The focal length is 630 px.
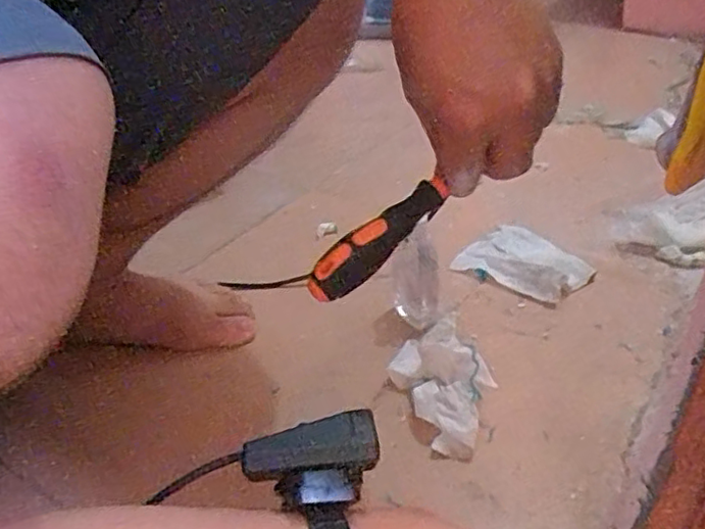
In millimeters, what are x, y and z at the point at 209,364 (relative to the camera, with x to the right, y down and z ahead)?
(-132, 92, 589)

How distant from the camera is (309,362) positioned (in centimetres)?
60.3

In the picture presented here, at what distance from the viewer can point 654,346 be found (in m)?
0.588

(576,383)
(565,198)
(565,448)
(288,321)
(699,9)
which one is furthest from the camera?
(699,9)

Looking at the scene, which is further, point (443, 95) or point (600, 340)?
point (600, 340)

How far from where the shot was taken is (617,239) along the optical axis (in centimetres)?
73.1

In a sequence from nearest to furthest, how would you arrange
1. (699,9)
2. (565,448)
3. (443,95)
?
(443,95)
(565,448)
(699,9)

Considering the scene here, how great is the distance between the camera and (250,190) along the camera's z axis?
0.847m

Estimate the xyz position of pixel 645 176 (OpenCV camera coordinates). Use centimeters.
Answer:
(42.2, -12.7, 89.5)

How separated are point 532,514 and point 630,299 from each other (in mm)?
291

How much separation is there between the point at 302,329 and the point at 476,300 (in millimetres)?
183

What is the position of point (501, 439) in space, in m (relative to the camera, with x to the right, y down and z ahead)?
(0.121, 0.142, 0.507)

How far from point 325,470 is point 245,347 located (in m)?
0.308

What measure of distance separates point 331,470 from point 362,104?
0.856 metres

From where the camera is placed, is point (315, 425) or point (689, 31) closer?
point (315, 425)

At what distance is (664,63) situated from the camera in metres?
1.306

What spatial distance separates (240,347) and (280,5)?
0.317 metres

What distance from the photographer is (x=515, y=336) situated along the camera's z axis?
1.988 feet

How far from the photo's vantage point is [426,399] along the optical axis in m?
0.513

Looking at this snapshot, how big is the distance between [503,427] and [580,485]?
0.242 ft

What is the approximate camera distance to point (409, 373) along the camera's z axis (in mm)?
551

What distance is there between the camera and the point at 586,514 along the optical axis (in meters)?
0.447

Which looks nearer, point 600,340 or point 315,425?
point 315,425
